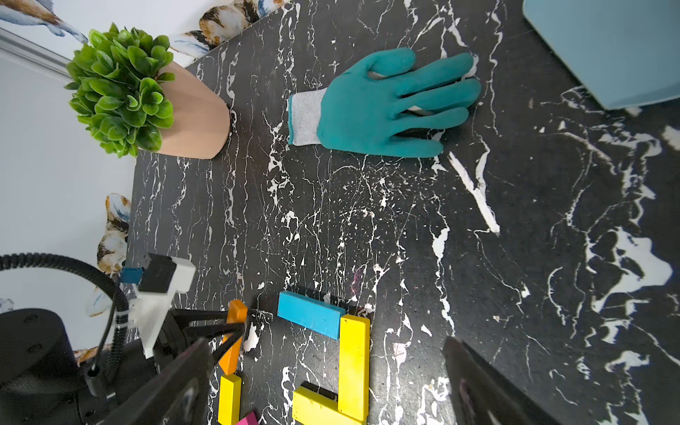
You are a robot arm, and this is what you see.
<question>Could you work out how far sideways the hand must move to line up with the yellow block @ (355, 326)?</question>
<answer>Estimate: 0.025 meters to the right.</answer>
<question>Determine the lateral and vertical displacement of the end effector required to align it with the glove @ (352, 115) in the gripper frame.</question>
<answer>The move is 0.023 meters to the right and 0.061 meters up.</answer>
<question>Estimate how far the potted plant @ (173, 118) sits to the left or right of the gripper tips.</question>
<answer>For the potted plant: 0.213 meters to the left.</answer>
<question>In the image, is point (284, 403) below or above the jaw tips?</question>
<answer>Point (284, 403) appears below the jaw tips in the image.</answer>
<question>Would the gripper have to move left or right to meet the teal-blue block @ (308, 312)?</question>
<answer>I'd say left.</answer>
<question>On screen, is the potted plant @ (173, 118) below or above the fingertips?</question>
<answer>In the picture, the potted plant @ (173, 118) is above the fingertips.</answer>
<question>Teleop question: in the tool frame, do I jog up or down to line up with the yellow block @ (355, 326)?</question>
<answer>In the gripper's own frame, pointing straight at the yellow block @ (355, 326) requires the gripper to move down.</answer>
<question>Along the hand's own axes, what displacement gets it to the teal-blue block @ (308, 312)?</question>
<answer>The TCP reaches the teal-blue block @ (308, 312) after a tool-frame translation of 0.028 meters to the left, 0.138 meters down and 0.146 meters forward.</answer>
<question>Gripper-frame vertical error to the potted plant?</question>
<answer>A correction of 0.053 meters up.</answer>
